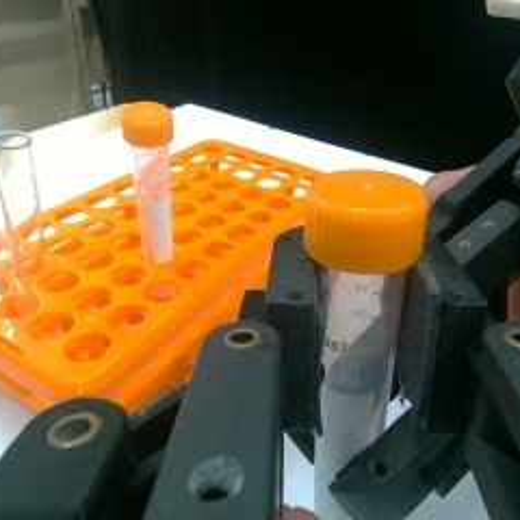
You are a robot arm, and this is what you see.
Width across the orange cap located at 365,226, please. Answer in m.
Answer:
Around 0.022 meters
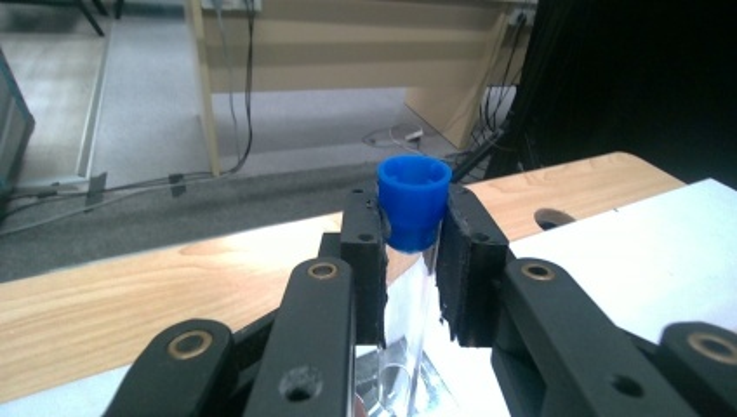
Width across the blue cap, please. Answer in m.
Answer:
Around 0.017 meters
